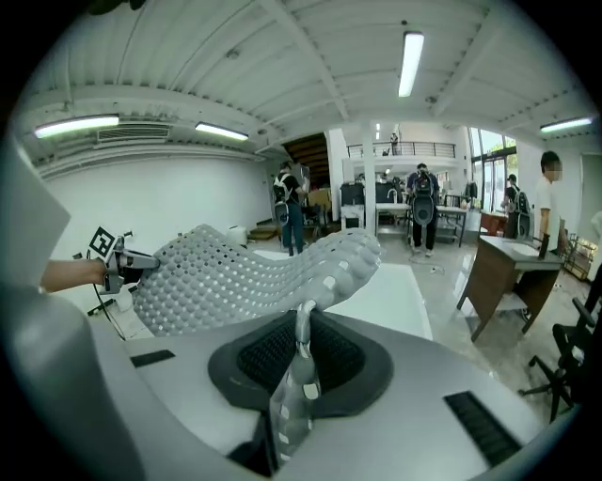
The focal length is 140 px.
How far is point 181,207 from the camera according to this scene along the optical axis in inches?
102.15

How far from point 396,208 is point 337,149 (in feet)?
7.769

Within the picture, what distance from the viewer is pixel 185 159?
2494mm

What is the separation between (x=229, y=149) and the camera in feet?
10.410

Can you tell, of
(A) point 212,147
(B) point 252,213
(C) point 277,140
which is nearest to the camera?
(A) point 212,147

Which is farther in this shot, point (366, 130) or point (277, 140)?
point (277, 140)

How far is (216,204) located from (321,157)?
3.337m

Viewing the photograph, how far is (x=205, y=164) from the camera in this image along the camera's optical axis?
9.749ft

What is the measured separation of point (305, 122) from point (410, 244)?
3561mm

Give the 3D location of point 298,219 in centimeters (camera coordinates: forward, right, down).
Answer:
(287.9, -9.5, -44.8)

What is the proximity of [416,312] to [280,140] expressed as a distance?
4.127 m

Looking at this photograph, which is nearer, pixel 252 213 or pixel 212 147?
pixel 212 147

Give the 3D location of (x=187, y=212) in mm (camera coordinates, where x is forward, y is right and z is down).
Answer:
(2747, -2702, -666)

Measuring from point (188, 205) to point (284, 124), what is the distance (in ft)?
9.766

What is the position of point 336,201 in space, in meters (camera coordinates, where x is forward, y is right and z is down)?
(3.578, 0.862, -1.039)

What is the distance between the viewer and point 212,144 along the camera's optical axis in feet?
9.361

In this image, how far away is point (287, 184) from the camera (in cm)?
262.4

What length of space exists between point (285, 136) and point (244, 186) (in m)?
2.013

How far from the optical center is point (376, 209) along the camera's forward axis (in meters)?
2.798

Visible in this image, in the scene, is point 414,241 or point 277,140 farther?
point 277,140

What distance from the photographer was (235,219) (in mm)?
4053

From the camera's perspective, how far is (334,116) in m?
2.502

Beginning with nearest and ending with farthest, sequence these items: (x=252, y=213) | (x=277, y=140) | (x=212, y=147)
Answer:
1. (x=212, y=147)
2. (x=277, y=140)
3. (x=252, y=213)
